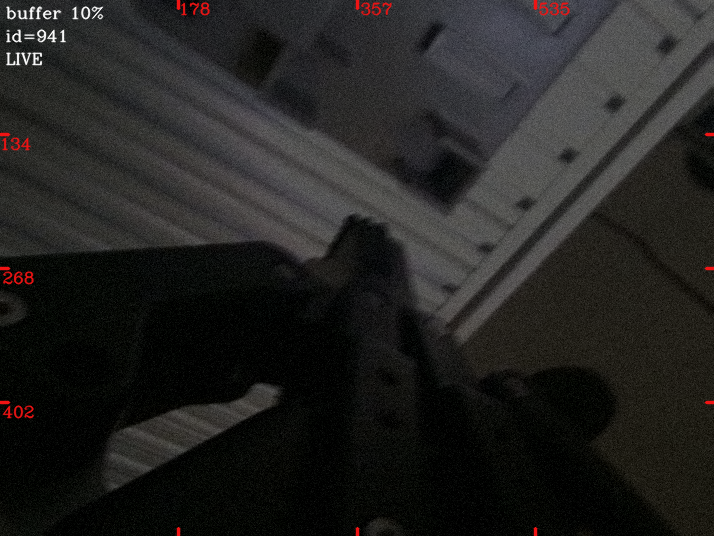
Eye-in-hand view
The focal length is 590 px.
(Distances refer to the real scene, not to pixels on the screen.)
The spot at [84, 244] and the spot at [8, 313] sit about 35.3cm from each other.
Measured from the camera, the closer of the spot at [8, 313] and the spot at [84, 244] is the spot at [8, 313].
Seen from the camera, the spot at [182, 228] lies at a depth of 38.8cm.
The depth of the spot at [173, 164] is 36.5cm.
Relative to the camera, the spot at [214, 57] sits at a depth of 32.5cm.
